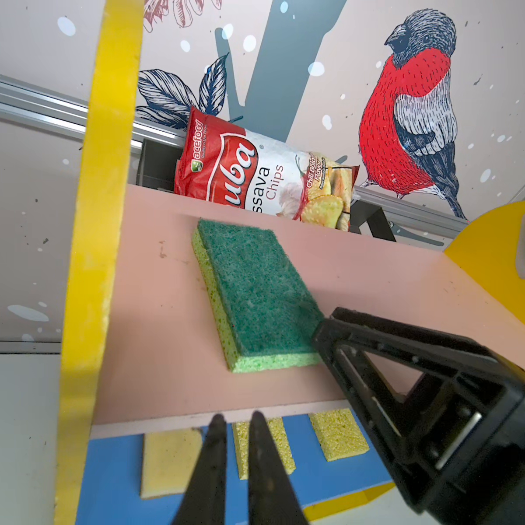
Euclidean distance, fingertips → the blue board @ (323, 480)? In cm, please. 41.2
With a tolerance of 2.3 cm, is the gripper pointed at the green sponge @ (268, 316)? (yes/no) no
Give the up/down error between the gripper's forward axis and the yellow sponge @ (239, 454), measured in the wrist camera view. In cm, please. Count down as positive. +29.8
